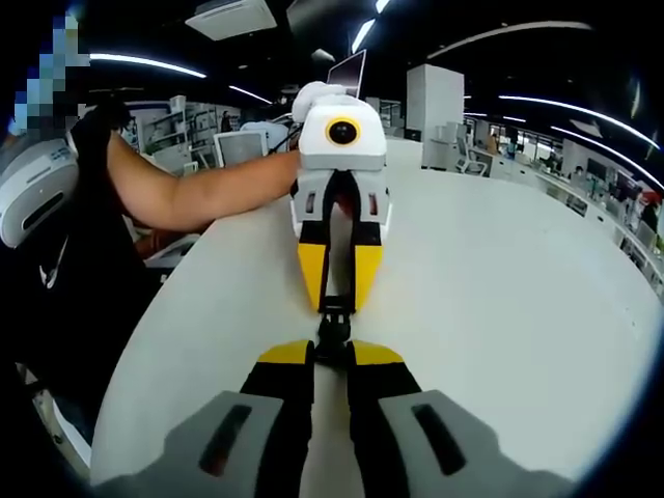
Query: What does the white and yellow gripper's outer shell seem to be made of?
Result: Plastic, by the look of it
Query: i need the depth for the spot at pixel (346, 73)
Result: Seen from the camera, the spot at pixel (346, 73) lies at a depth of 0.648 metres.
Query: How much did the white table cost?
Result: Can't tell from the photo
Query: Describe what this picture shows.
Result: In an office, two grippers with yellow and black jaws face each other over a white table, meeting at a small dark object, while a person in dark clothes reaches in from the left.
